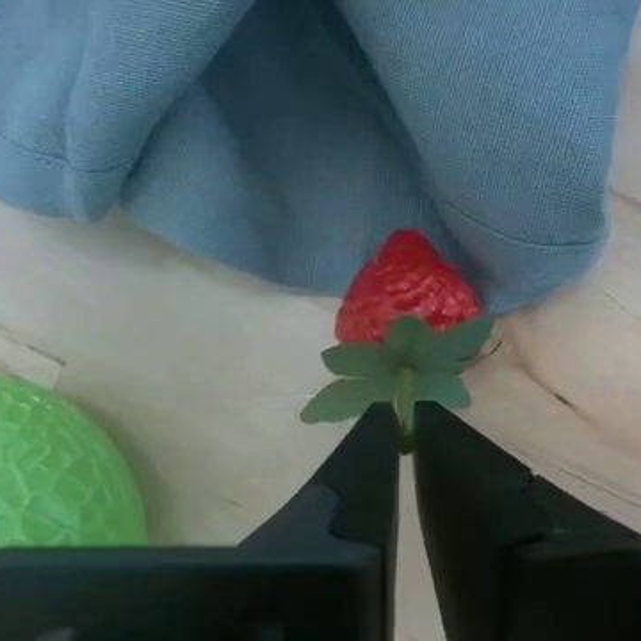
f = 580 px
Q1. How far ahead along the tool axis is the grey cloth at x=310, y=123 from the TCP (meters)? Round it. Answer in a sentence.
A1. To be level with the grey cloth at x=310, y=123, the gripper must still advance 0.06 m.

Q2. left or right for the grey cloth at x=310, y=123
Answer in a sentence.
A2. In this image, the grey cloth at x=310, y=123 sits on the gripper's left.

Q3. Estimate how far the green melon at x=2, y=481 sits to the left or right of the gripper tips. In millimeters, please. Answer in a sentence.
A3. The sideways correction needed to align the end effector with the green melon at x=2, y=481 is 79 mm to the left.

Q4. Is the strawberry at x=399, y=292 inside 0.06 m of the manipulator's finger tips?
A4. Yes.

